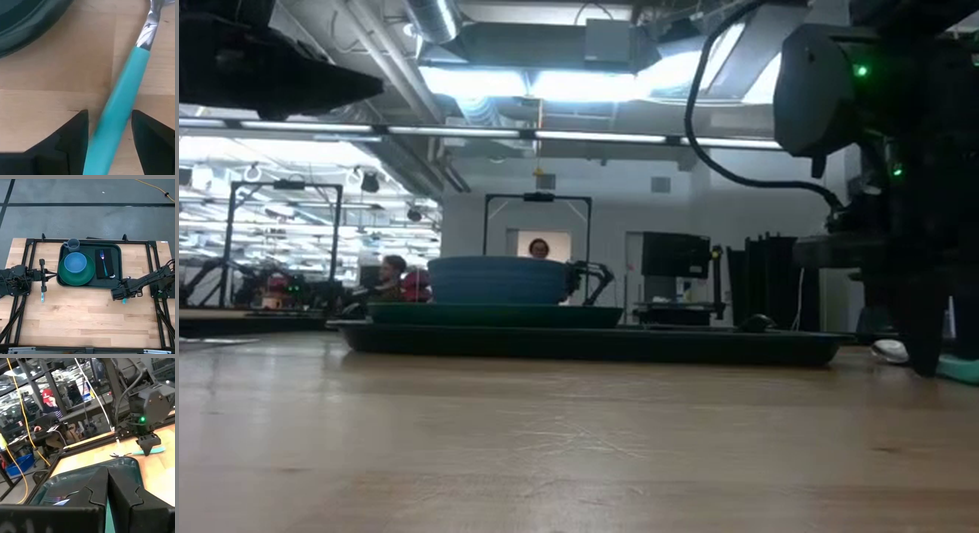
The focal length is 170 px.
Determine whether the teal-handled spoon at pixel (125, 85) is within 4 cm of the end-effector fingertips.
yes
